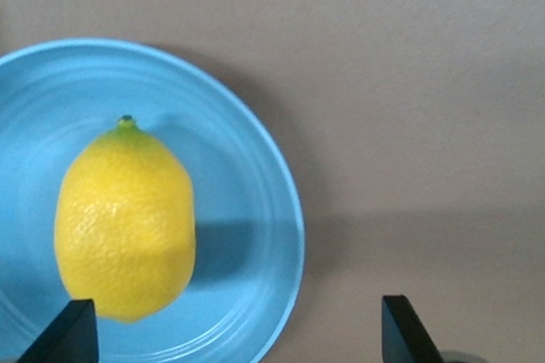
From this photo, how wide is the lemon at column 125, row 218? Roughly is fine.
Close to 72 mm.
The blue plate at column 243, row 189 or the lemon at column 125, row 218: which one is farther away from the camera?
The blue plate is more distant.
